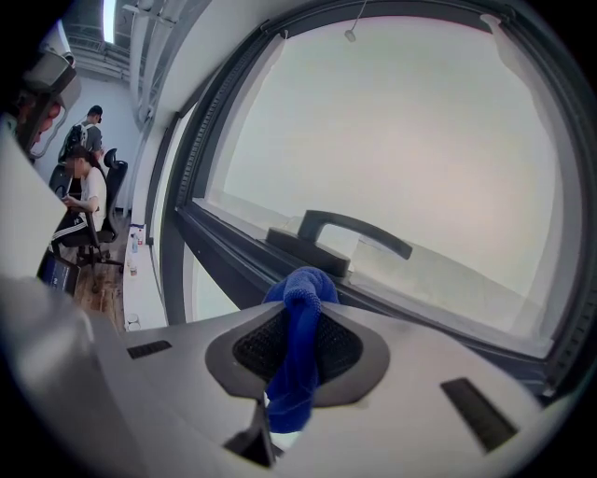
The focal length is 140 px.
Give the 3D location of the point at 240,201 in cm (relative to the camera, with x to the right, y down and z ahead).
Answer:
(-13.5, -7.6, 29.8)

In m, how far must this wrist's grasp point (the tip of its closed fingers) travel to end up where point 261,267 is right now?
0.065

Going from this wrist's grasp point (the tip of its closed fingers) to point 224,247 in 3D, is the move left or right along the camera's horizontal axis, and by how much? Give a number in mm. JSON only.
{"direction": "left", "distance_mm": 100}

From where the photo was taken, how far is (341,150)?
7.17 inches

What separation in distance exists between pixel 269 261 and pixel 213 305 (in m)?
0.371

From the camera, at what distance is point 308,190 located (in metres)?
0.209

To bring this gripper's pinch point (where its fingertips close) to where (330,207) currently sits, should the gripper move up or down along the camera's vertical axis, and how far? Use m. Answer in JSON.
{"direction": "up", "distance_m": 0.091}

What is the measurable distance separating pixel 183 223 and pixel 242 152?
0.236m

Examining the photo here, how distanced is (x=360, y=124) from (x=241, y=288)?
0.935ft

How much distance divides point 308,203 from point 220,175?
304 mm

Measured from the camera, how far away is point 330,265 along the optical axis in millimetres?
147

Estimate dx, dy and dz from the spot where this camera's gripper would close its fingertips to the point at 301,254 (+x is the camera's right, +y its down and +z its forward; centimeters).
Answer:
(0.9, -3.0, 5.7)

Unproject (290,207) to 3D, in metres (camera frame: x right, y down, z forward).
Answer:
(-0.016, -0.044, 0.226)

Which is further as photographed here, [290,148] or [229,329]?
[290,148]

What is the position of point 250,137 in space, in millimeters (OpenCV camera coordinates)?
(-122, -238, 295)

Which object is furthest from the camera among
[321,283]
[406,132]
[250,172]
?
[250,172]

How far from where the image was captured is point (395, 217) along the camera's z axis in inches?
5.79

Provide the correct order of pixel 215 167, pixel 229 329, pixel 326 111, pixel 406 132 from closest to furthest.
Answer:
pixel 229 329 → pixel 406 132 → pixel 326 111 → pixel 215 167

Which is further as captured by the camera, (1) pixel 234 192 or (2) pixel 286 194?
(1) pixel 234 192

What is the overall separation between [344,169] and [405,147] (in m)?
0.086

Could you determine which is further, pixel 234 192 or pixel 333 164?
pixel 234 192

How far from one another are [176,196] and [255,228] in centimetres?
31.5

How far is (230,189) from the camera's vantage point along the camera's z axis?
1.053 feet

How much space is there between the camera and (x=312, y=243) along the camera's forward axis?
165 mm

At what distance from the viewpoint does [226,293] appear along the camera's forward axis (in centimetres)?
20.3

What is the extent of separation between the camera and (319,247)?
158 mm

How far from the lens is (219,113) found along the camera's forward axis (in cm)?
30.7
